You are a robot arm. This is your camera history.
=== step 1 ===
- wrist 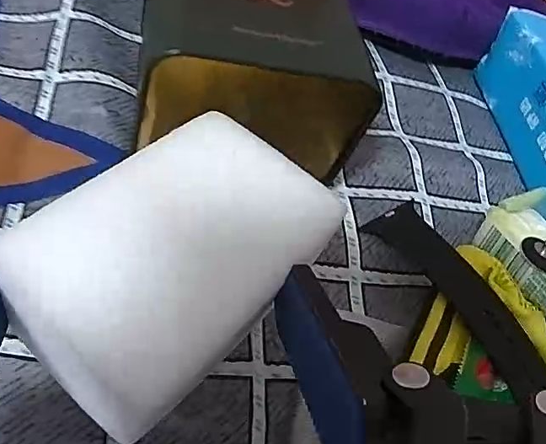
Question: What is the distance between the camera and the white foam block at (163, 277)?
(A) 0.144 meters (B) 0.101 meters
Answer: B

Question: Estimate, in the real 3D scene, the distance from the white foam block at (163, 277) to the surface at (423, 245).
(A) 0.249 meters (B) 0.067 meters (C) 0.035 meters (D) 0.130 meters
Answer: D

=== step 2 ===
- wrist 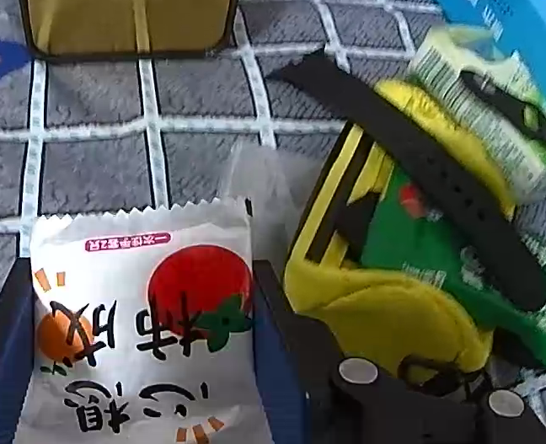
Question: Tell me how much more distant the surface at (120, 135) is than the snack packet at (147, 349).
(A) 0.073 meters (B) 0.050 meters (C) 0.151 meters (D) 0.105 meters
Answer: A

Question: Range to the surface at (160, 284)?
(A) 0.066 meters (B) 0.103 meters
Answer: B

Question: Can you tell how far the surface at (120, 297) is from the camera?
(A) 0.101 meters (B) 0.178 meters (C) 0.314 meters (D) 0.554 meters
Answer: A

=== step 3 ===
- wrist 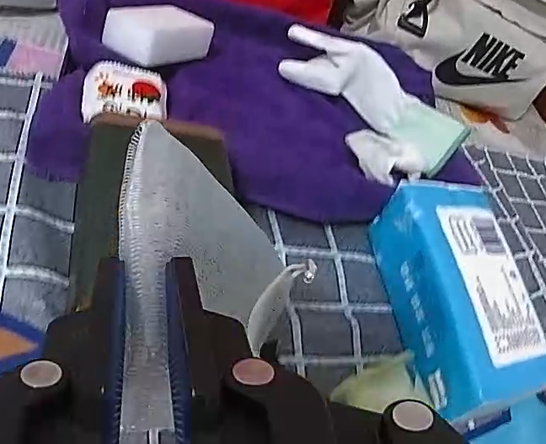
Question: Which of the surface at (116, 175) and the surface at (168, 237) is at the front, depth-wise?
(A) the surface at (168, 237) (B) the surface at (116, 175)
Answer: A

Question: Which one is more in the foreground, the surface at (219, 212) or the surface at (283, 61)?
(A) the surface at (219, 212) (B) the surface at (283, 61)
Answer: A

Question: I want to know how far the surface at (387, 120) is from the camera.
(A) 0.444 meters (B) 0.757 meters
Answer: A

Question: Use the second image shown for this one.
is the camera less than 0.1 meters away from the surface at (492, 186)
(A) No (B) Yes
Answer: A

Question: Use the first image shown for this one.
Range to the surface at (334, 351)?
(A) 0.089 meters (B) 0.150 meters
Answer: A

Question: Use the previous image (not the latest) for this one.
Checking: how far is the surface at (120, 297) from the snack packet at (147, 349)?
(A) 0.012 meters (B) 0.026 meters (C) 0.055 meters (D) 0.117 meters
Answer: A

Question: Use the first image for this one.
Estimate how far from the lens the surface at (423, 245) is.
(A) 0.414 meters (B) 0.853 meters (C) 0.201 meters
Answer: C

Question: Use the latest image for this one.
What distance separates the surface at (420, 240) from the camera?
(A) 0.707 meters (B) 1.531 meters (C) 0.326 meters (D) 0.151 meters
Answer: C

